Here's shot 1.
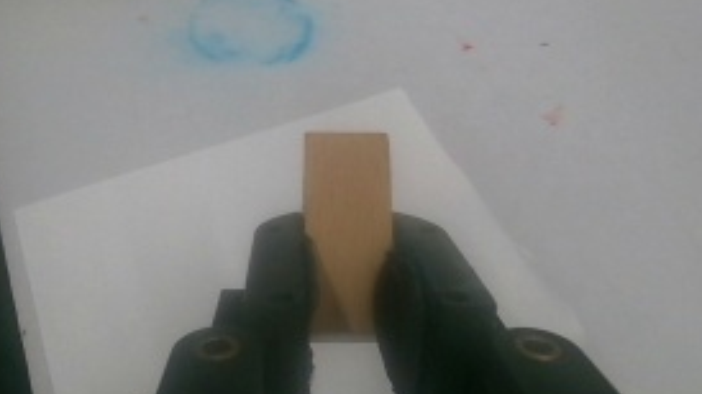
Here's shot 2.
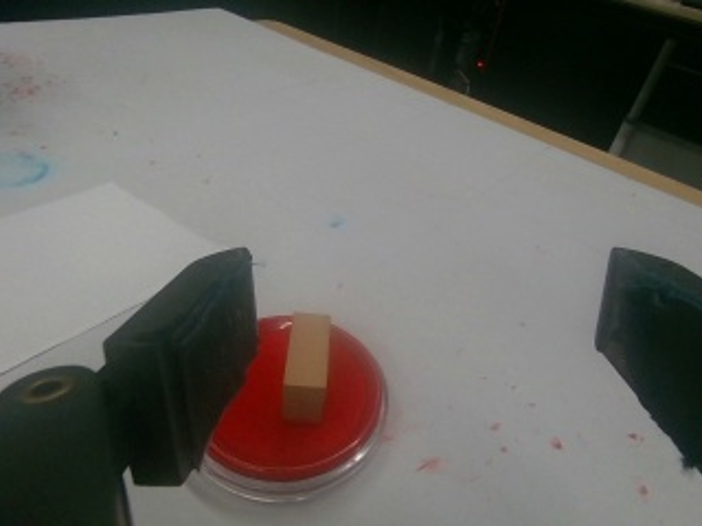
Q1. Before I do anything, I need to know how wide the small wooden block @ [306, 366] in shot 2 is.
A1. 15 mm.

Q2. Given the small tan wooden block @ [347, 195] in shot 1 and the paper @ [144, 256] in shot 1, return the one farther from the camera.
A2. The paper.

